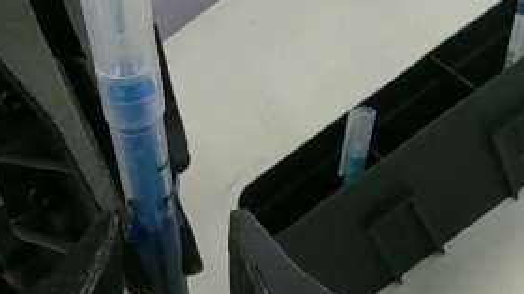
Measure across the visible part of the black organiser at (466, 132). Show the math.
Real size: about 10.4 cm
Opposite edges: (396, 78), (491, 209)
Size in pixels = sqrt((491 - 396)^2 + (209 - 78)^2) = 162 px
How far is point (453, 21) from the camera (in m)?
0.612
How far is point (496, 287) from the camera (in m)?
0.439
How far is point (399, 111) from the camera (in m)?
0.467
